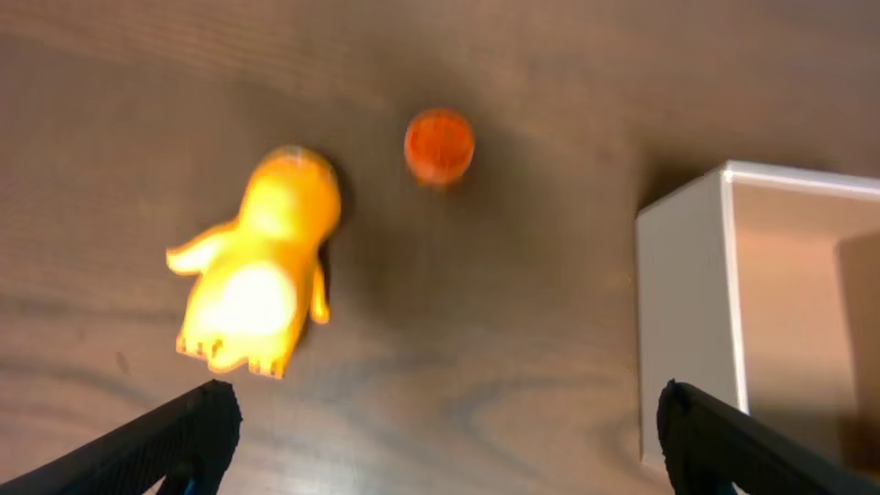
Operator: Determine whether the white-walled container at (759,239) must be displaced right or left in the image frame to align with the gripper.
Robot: left
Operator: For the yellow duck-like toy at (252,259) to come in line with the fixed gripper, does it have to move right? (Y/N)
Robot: Y
